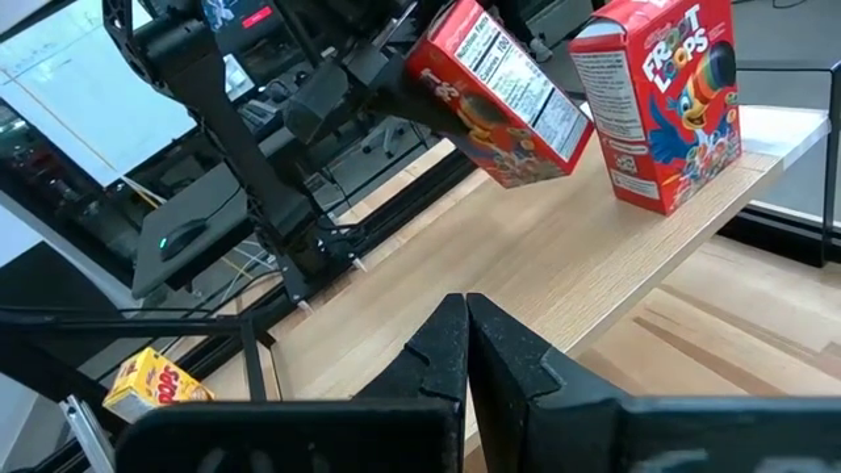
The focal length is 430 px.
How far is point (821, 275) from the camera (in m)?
0.348
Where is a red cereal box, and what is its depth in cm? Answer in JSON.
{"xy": [652, 46], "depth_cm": 21.9}
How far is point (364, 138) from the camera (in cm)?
357.9
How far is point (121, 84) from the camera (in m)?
2.796
